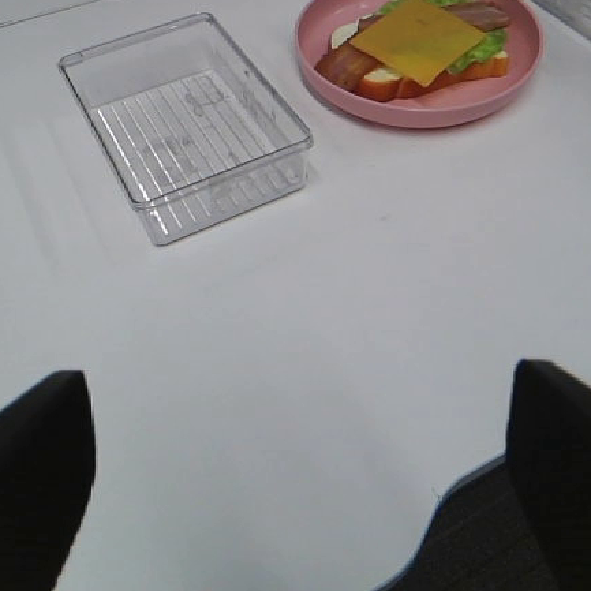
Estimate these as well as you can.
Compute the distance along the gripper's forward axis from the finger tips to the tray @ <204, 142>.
42.9 cm.
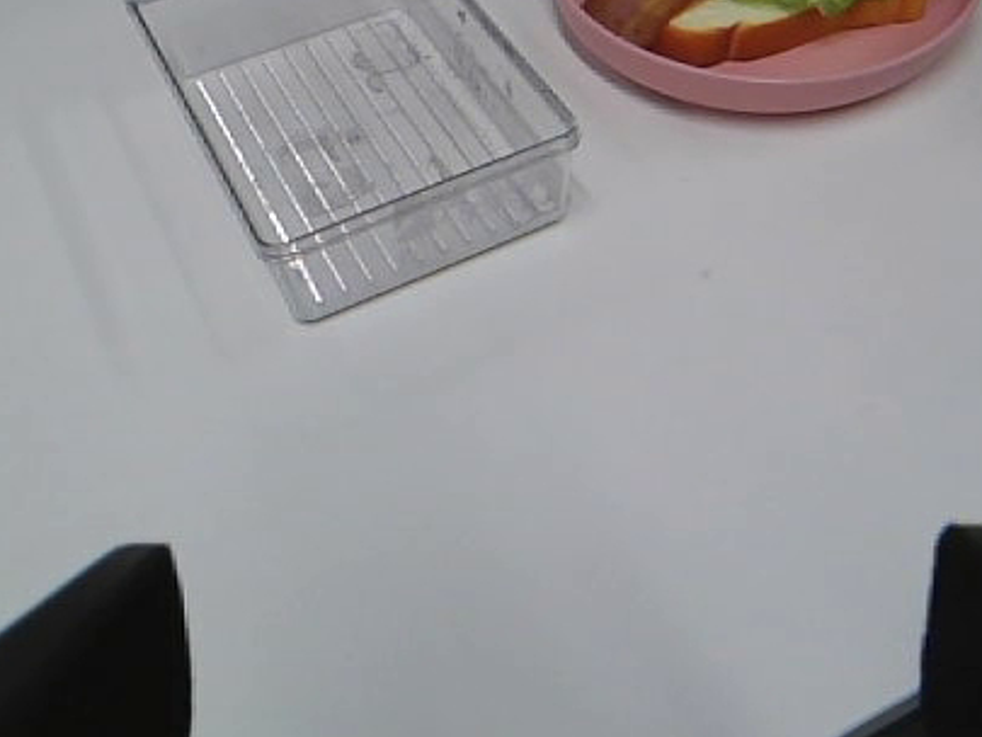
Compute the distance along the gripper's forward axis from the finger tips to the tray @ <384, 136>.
43.0 cm.
